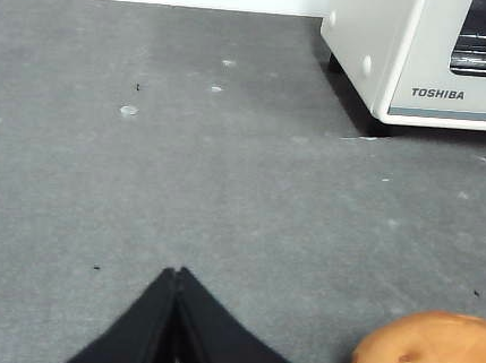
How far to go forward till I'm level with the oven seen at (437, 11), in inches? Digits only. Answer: 10.9
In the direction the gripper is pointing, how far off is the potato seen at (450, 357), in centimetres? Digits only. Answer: 5.4
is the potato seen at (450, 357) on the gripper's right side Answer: yes
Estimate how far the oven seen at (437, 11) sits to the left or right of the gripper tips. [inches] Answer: right by 7.2
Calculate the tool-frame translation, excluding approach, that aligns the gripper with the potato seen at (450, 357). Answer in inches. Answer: right by 4.0, then down by 2.3
